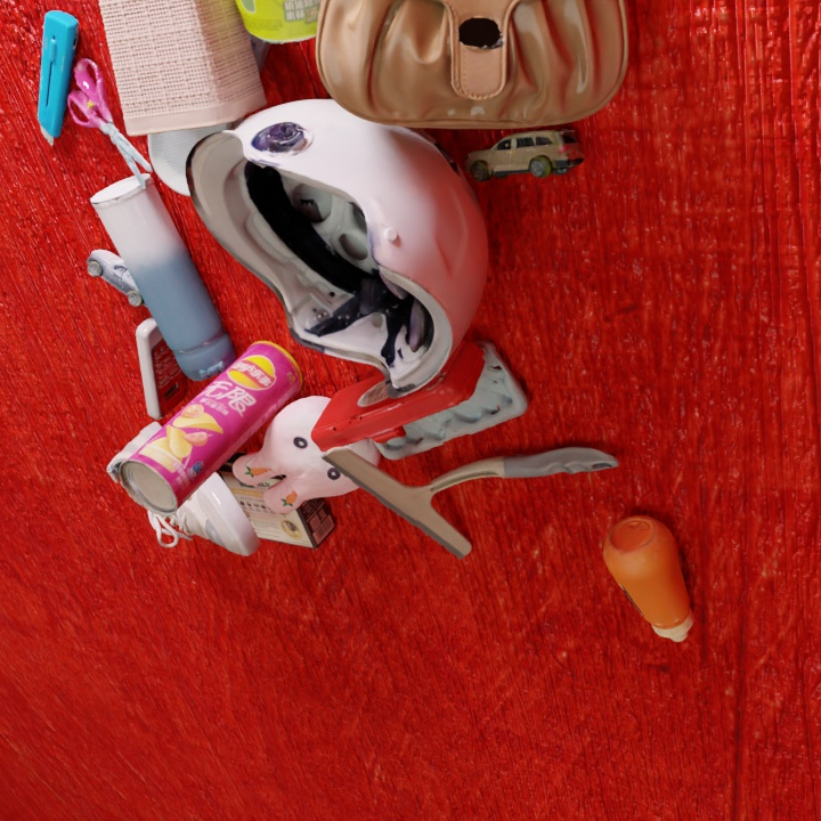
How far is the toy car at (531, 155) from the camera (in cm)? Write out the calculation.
Opposite edges: (465, 160), (582, 151)
Real size parallel to the image plane: about 8.9 cm
Apparent size = sqrt((582 - 465)^2 + (160 - 151)^2) = 117 px
Focal length: about 1050 px
Depth = focal length * real size / apparent size = 1050 * 8.9 / 117 = 79.9 cm
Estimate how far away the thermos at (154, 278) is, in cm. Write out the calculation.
Opposite edges: (116, 182), (218, 374)
Real size parallel to the image plane: about 22.3 cm
Apparent size = sqrt((218 - 116)^2 + (374 - 182)^2) = 217 px
Depth = focal length * real size / apparent size = 1050 * 22.3 / 217 = 107.9 cm
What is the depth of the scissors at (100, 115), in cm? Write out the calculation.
Opposite edges: (77, 62), (143, 186)
Real size parallel to the image plane: about 13.6 cm
Apparent size = sqrt((143 - 77)^2 + (186 - 62)^2) = 140 px
Depth = focal length * real size / apparent size = 1050 * 13.6 / 140 = 102.0 cm
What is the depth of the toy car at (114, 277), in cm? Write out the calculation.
Opposite edges: (86, 261), (143, 303)
Real size parallel to the image plane: about 7.6 cm
Apparent size = sqrt((143 - 86)^2 + (303 - 261)^2) = 71 px
Depth = focal length * real size / apparent size = 1050 * 7.6 / 71 = 112.4 cm
